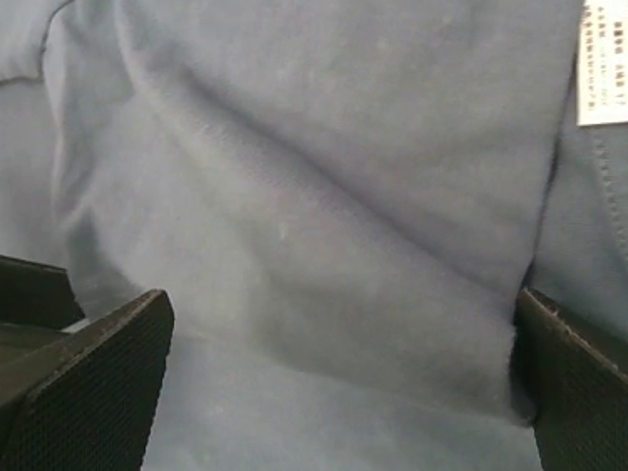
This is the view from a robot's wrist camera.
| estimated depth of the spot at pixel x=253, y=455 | 0.241 m |
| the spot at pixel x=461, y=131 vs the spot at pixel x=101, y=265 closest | The spot at pixel x=461, y=131 |
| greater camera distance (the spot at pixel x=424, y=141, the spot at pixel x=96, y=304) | The spot at pixel x=96, y=304 |
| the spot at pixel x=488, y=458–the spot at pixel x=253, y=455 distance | 0.095 m |
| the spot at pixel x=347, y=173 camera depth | 0.182 m |
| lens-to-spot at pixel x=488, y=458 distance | 0.178 m |
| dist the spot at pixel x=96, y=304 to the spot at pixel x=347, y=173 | 0.131 m |
